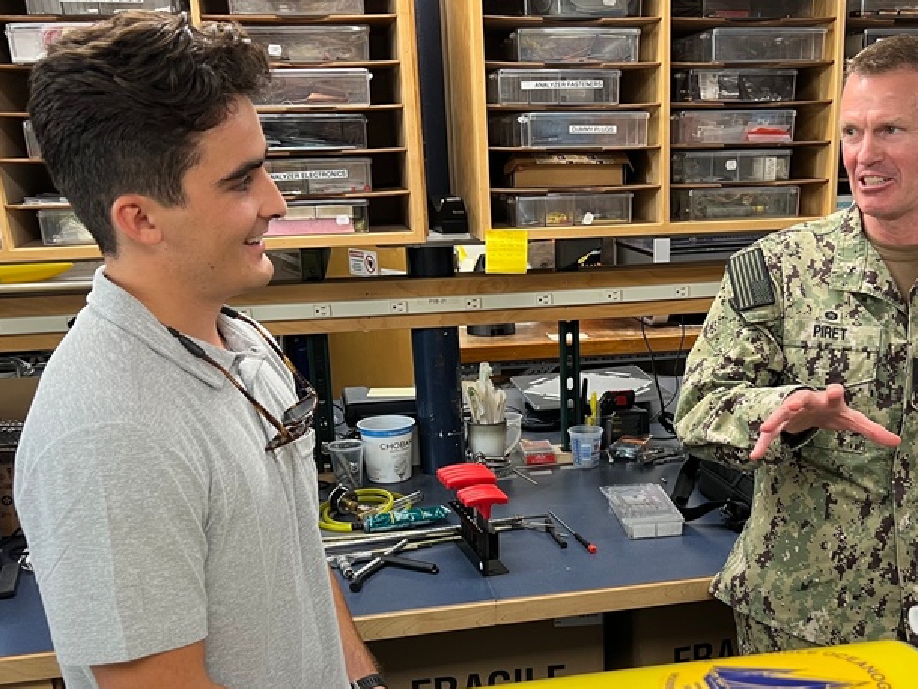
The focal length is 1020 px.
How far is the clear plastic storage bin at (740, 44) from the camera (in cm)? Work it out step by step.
Opposite edges: (673, 46), (825, 43)
Actual span: about 32.8 cm
Span in pixels = sqrt((825 - 673)^2 + (46 - 43)^2) = 152 px
Depth = focal length * actual span / span in pixels = 1020 * 32.8 / 152 = 220.1 cm
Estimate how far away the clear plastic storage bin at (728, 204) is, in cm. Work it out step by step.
Opposite edges: (671, 203), (799, 201)
Actual span: about 29.0 cm
Span in pixels = sqrt((799 - 671)^2 + (203 - 201)^2) = 128 px
Depth = focal length * actual span / span in pixels = 1020 * 29.0 / 128 = 231.1 cm
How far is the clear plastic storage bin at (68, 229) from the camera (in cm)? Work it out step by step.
Opposite edges: (40, 236), (91, 236)
Actual span: about 10.3 cm
Span in pixels = 91 - 40 = 51 px
Depth = focal length * actual span / span in pixels = 1020 * 10.3 / 51 = 206.0 cm
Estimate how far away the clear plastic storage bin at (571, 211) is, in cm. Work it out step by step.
Opposite edges: (492, 211), (632, 206)
Actual span: about 30.5 cm
Span in pixels = sqrt((632 - 492)^2 + (211 - 206)^2) = 140 px
Depth = focal length * actual span / span in pixels = 1020 * 30.5 / 140 = 222.2 cm
